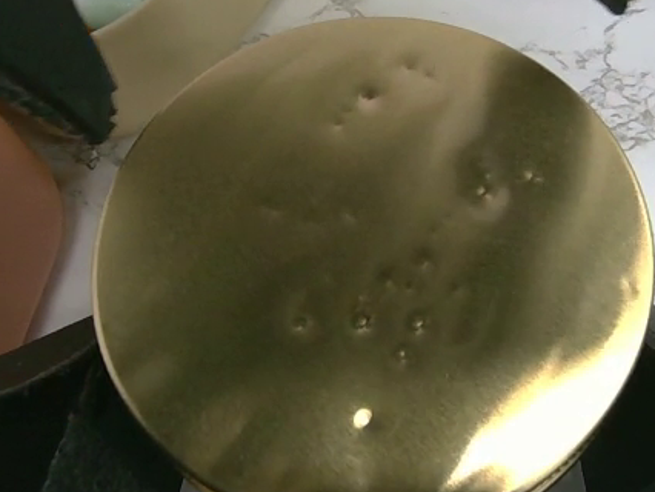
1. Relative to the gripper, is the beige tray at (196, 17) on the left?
yes
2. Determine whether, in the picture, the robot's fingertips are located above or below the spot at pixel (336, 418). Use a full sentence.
In the picture, the robot's fingertips are above the spot at pixel (336, 418).
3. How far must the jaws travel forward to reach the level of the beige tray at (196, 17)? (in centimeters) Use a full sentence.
Along the gripper's pointing direction, the beige tray at (196, 17) lies ahead of the fingertips by 6.2 cm.
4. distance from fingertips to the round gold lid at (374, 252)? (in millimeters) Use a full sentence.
From the fingertips, the distance to the round gold lid at (374, 252) comes to 66 mm.
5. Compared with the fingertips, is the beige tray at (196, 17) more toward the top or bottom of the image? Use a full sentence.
The beige tray at (196, 17) is closer to the top edge than the fingertips.
